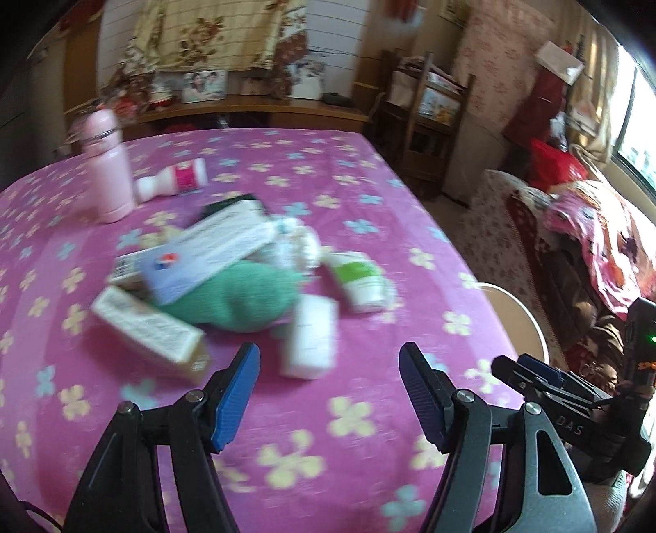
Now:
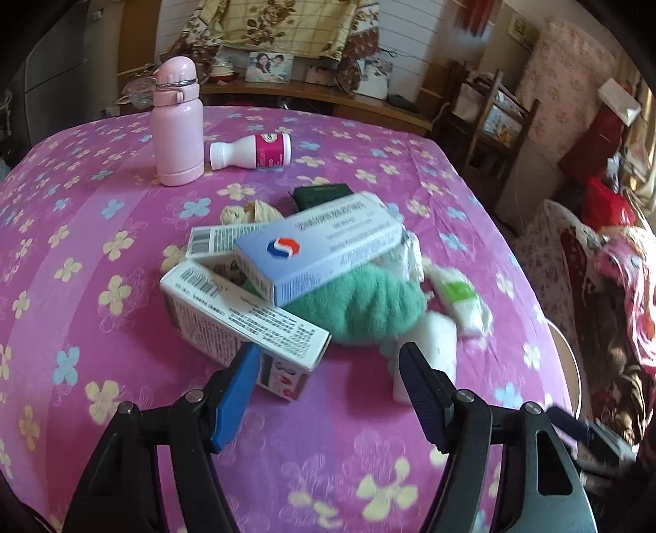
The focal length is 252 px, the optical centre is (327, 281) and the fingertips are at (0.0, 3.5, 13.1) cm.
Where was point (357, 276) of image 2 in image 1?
[229, 273]
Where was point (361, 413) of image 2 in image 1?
[257, 390]
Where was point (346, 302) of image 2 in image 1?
[223, 296]
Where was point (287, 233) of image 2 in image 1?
[171, 249]
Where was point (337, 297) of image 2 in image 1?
[214, 292]
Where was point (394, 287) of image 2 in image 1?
[259, 279]
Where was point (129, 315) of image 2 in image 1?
[86, 332]
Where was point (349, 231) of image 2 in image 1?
[215, 238]
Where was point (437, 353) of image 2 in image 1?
[308, 331]
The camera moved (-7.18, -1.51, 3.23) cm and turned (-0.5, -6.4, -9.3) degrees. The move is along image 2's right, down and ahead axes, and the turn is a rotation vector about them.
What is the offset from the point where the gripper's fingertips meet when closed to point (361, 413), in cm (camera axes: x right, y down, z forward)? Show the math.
In image 1: (257, 390)
Lens distortion: too large to triangulate
Depth by eye ≈ 15.5 cm
Right of the camera ≈ 2.3 cm
Down from the camera ≈ 9.1 cm
Offset = (right, down, depth) - fingertips = (2.3, 9.1, 15.5) - (0.0, 3.5, 13.1) = (2.3, 5.6, 2.4) cm
Between the fingers? no
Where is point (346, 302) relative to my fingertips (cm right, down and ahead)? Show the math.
In image 1: (223, 296)
Lens distortion: too large to triangulate
Depth by eye ≈ 15.4 cm
Right of the camera = (x - centre x) · depth / focal length = (346 - 327) · 15.4 / 252 = 1.2 cm
Down from the camera = (y - centre y) · depth / focal length = (302 - 281) · 15.4 / 252 = 1.3 cm
Offset = (right, down, depth) - fingertips = (1.2, 1.3, 15.4) - (0.0, 3.5, 13.1) = (1.2, -2.2, 2.3) cm
Between the fingers? no
